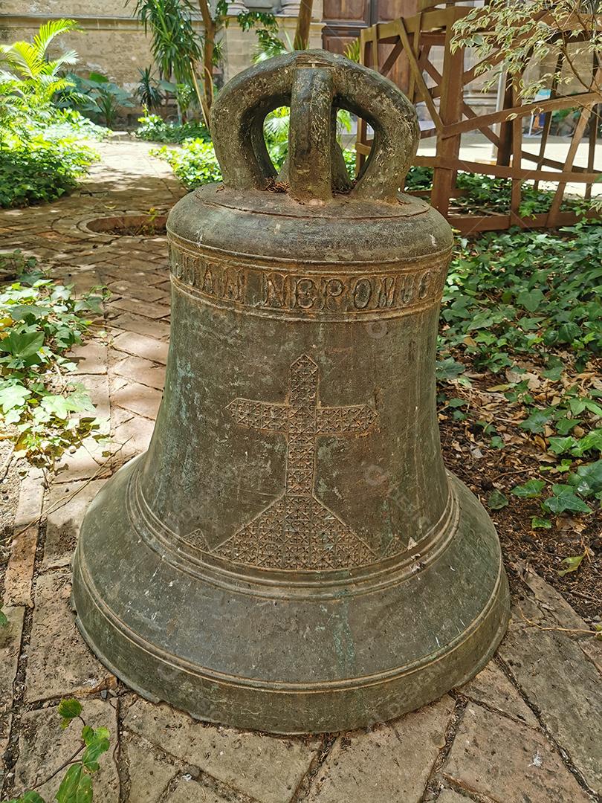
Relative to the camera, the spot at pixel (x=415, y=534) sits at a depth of 125.7 cm.
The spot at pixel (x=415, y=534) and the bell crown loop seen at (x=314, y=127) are 57.8 cm apart.
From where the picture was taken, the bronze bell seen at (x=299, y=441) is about 114.8 cm away.
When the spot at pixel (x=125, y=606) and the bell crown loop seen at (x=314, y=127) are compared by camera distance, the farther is the spot at pixel (x=125, y=606).
